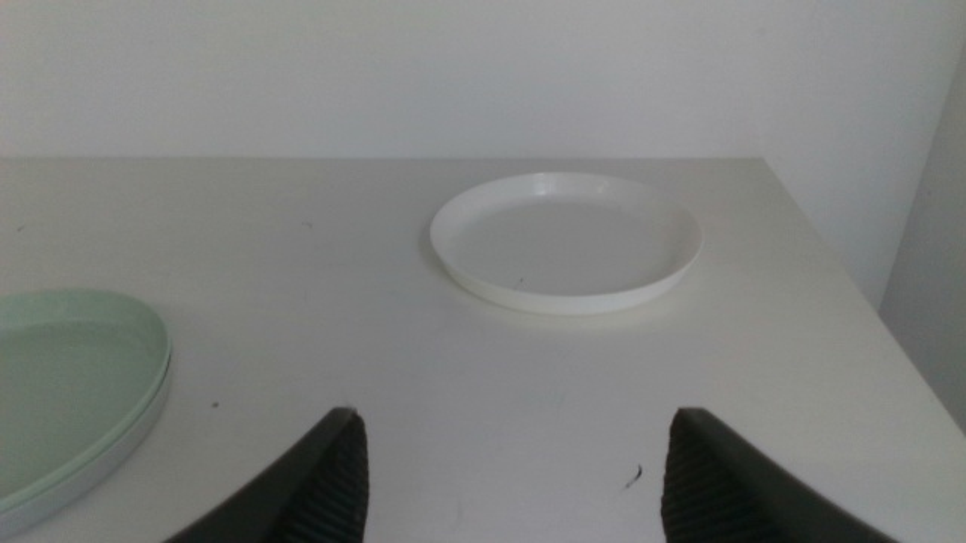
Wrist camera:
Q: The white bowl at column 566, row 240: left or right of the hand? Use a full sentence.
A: For alignment with the white bowl, the direction of travel is right.
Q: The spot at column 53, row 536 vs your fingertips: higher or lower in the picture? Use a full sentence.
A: In the picture, the spot at column 53, row 536 appears lower than the fingertips.
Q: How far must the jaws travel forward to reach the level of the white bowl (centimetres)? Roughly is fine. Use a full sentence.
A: The gripper's remaining advance to be level with the white bowl is 37 cm.
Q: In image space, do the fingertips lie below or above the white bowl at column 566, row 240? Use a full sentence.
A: The fingertips appear below the white bowl at column 566, row 240 in the image.
